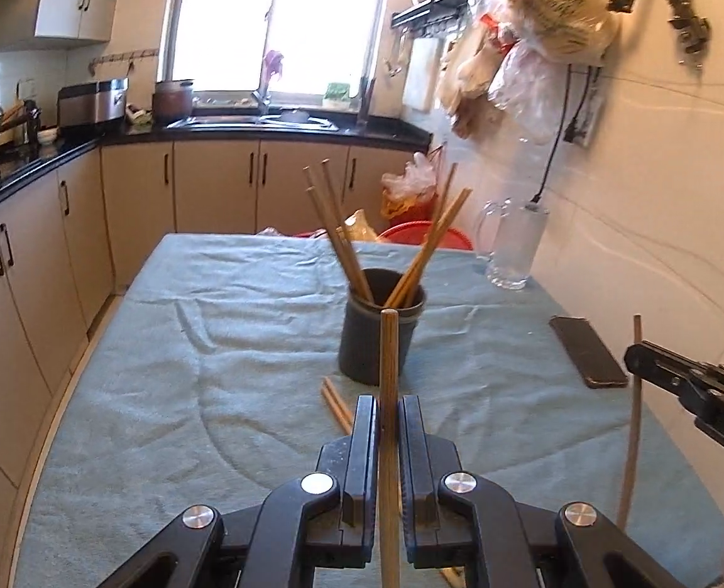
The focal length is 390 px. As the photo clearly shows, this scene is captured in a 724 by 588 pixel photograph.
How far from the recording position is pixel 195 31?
63.65 inches

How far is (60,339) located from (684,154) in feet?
5.876

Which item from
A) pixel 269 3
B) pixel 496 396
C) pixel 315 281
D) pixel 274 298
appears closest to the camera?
pixel 496 396

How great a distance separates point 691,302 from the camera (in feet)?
1.460

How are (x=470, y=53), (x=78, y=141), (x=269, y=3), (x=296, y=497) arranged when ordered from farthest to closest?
(x=269, y=3)
(x=78, y=141)
(x=470, y=53)
(x=296, y=497)

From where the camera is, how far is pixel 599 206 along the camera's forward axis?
65.6 cm

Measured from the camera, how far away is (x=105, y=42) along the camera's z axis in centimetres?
140.6

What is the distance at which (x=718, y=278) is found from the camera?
1.290 feet

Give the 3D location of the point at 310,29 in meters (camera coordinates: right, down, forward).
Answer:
(-0.302, -1.434, 1.729)

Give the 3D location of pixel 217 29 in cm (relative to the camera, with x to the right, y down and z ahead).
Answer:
(-81.5, -144.0, 164.3)

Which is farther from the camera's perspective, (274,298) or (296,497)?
(274,298)

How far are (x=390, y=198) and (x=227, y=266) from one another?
3.190ft

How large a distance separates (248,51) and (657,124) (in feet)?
6.499

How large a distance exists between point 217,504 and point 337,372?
0.199 meters

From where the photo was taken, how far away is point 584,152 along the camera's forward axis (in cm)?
68.7

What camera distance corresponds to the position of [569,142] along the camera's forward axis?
0.718 metres

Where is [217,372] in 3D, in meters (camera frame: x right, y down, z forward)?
(-0.154, 0.082, 0.384)

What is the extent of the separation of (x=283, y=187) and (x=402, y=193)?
0.501 m

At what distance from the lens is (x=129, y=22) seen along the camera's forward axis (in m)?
1.392

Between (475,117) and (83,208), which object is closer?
(475,117)

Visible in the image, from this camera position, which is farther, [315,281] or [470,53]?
[470,53]

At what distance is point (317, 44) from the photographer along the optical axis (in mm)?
1781

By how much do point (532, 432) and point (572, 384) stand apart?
12.5 centimetres
